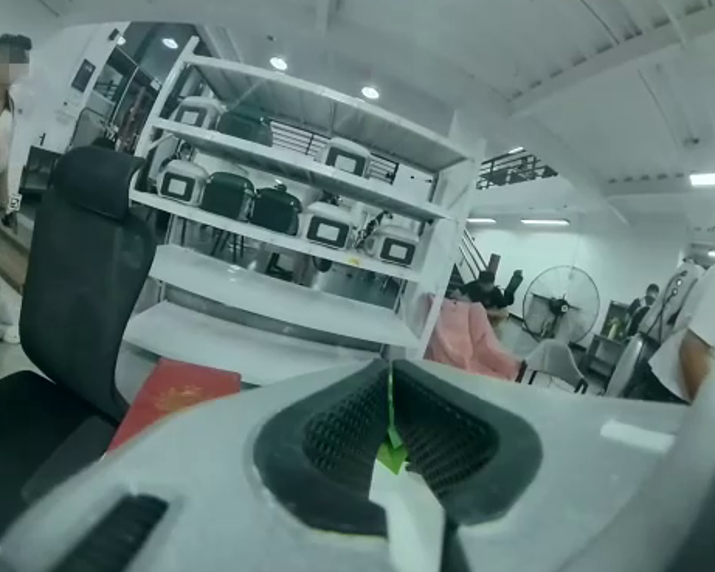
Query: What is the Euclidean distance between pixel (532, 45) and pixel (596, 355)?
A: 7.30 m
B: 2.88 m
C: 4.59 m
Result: C
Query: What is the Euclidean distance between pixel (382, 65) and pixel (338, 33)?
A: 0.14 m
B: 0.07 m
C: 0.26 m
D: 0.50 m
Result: D
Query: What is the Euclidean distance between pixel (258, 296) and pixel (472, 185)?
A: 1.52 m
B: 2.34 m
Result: A
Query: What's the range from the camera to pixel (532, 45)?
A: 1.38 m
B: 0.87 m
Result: B
